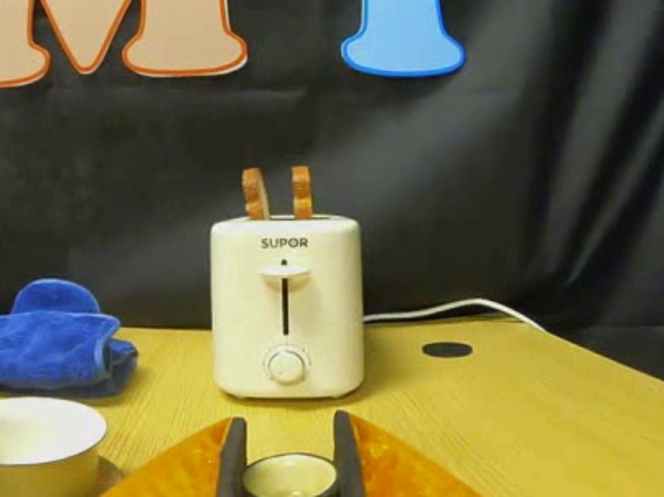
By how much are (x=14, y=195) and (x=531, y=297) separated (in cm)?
72.8

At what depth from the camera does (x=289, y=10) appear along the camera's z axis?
598mm

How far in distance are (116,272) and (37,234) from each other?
12.4cm

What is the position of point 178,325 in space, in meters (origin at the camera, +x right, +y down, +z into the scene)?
(-0.204, 0.120, 0.684)

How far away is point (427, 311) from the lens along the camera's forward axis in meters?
0.71

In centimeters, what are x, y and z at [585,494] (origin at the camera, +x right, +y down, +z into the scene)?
(14.8, 16.6, 25.4)

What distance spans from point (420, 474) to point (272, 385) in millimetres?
334

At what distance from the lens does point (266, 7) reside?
0.59 meters

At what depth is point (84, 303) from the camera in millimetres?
543

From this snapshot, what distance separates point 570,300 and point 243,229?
53.1cm

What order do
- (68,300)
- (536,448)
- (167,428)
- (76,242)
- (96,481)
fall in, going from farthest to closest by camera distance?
(76,242) > (68,300) > (167,428) > (536,448) > (96,481)

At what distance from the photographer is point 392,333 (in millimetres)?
671

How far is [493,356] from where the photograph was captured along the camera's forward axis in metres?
0.56

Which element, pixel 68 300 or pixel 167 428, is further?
pixel 68 300

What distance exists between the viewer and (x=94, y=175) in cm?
61.5

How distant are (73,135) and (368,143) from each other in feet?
1.25

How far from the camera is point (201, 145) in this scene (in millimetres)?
627

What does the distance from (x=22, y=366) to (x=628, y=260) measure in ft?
2.57

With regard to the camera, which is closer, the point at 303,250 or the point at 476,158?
the point at 303,250

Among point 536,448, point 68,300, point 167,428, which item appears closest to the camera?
point 536,448

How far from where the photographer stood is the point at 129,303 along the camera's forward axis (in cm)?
66.7

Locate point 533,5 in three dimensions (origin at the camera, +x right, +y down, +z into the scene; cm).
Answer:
(28.8, -37.5, 62.8)

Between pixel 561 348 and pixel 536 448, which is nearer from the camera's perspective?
pixel 536 448
